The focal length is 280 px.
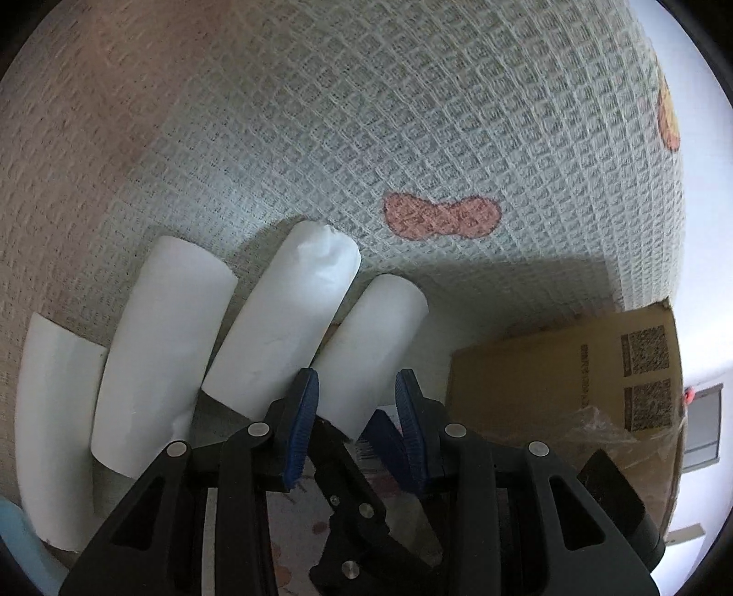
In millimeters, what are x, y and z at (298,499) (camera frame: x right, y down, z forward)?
(-37, 112, 130)

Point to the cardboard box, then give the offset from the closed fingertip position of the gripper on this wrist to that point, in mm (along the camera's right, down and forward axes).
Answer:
(564, 367), offset (136, 8, 22)

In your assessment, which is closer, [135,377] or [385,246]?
[135,377]

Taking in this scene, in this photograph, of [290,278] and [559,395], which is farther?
[559,395]

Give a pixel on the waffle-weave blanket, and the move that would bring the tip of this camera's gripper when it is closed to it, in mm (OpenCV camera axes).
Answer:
[458,138], offset (40, -104, -32)

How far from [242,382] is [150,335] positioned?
4.2cm

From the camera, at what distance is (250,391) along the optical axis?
102mm

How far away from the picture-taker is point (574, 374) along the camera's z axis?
14.3 centimetres

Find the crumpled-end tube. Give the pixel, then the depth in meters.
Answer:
(289,321), 0.116 meters

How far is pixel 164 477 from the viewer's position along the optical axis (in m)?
0.052

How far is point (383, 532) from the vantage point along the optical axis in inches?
2.90

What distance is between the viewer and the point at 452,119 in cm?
9.2

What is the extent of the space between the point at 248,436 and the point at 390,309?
9.8 cm

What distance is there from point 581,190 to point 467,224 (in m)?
0.068

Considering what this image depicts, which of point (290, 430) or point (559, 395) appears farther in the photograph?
point (559, 395)

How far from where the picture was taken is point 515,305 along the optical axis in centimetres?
19.8

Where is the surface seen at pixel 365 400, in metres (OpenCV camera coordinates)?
(0.001, 0.045, 0.126)

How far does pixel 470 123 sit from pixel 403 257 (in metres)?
0.092

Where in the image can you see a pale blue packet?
[19, 546]

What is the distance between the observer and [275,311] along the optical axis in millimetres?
115

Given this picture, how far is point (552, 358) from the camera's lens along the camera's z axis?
0.536ft
